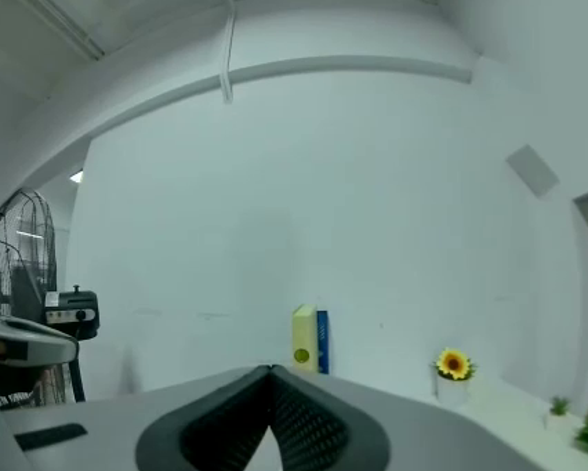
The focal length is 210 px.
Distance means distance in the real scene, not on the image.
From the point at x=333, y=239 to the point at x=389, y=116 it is 57 cm.
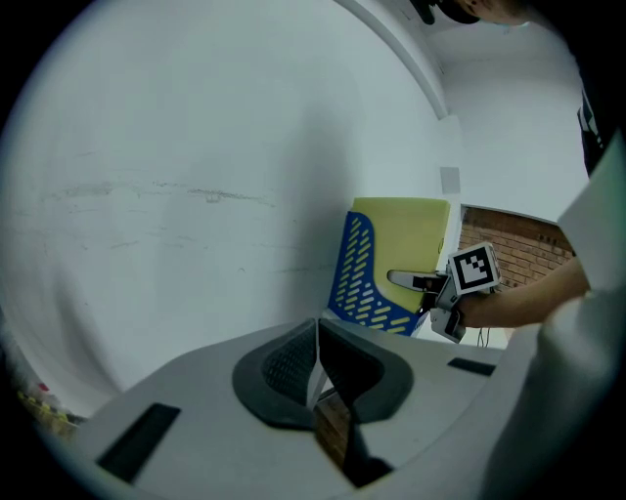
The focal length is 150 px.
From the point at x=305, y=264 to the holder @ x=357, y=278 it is 13 cm.
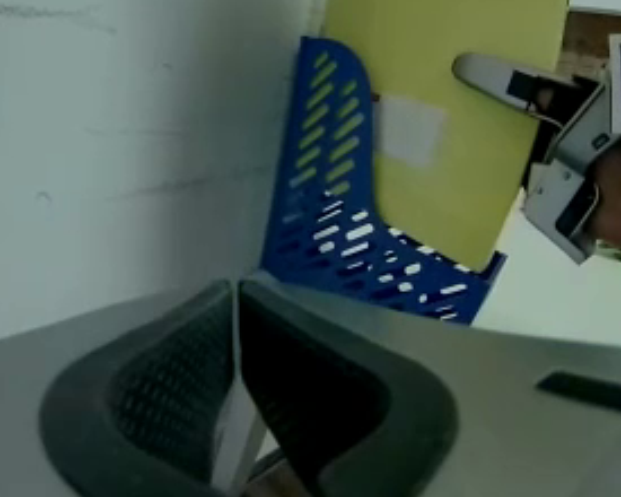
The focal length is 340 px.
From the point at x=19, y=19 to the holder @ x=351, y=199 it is 33 cm.
